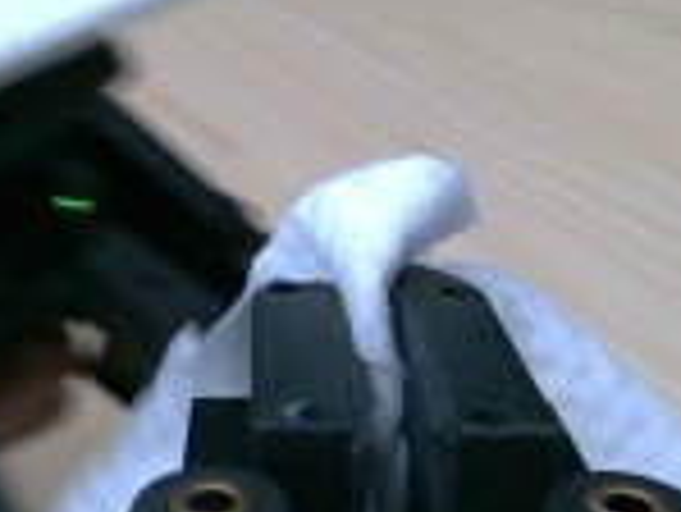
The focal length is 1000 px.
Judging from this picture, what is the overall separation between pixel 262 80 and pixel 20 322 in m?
0.312

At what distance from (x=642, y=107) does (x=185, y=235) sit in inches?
11.73

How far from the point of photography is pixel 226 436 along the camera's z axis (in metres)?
0.086

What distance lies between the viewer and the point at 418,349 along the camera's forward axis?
0.089 metres

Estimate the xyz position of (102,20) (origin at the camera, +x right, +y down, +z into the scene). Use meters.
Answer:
(-0.026, -0.026, 0.107)

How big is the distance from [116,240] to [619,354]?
200 millimetres

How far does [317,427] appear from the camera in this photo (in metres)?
0.073

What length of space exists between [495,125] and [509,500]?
350 millimetres

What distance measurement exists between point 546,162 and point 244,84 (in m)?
0.144

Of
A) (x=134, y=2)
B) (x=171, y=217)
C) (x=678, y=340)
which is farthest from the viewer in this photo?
(x=678, y=340)

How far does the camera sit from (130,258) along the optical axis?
0.519ft

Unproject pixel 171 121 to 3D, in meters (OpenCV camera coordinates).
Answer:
(-0.075, -0.059, 0.432)

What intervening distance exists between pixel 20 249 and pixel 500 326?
83 mm

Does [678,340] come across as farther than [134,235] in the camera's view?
Yes

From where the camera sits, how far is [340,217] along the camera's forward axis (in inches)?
4.20

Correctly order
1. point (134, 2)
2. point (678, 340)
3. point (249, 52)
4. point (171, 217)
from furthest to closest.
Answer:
point (249, 52)
point (678, 340)
point (171, 217)
point (134, 2)

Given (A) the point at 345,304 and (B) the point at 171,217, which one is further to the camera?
(B) the point at 171,217

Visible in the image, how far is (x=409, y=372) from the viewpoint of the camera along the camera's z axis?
3.63 inches

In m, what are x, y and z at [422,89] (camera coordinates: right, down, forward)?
(0.035, -0.073, 0.438)

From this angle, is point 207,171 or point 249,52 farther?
point 249,52

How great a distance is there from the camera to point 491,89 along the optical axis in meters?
0.434

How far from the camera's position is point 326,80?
1.476 feet

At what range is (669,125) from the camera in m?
0.406
